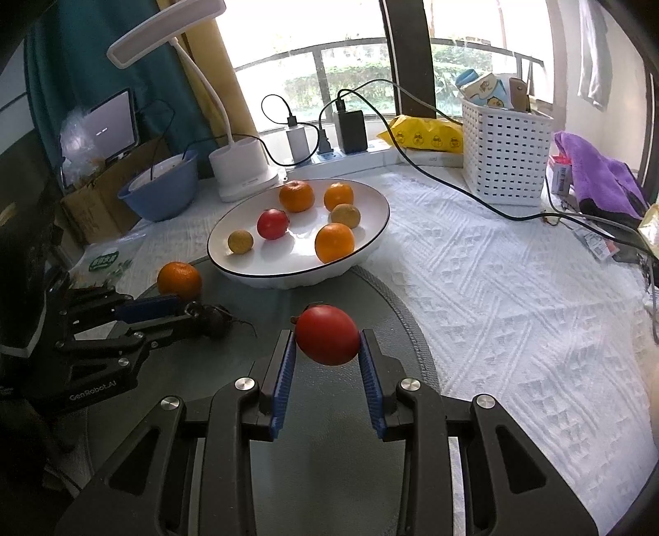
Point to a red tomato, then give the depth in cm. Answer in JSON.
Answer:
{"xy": [328, 334], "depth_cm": 10.7}

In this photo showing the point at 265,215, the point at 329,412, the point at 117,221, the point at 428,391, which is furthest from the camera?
the point at 117,221

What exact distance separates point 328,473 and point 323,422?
31 millimetres

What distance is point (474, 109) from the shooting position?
0.196 metres

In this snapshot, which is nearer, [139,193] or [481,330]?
[481,330]

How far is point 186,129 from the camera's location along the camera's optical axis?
1.300 ft

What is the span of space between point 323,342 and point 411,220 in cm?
18.7

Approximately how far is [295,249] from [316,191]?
0.096m

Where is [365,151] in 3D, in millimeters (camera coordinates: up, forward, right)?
(180, 353, 60)

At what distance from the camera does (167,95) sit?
0.355 m

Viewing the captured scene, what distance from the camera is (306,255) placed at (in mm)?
225

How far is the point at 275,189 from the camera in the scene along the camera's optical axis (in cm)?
29.9

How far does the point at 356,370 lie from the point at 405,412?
3.19 inches

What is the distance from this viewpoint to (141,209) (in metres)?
0.328

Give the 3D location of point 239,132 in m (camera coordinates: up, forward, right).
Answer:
(0.246, 0.385, -0.154)

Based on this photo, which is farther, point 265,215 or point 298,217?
point 298,217

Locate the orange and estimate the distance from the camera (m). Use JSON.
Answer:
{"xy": [180, 280], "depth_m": 0.197}

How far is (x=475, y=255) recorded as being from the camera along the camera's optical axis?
0.196 metres

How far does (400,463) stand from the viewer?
0.327ft
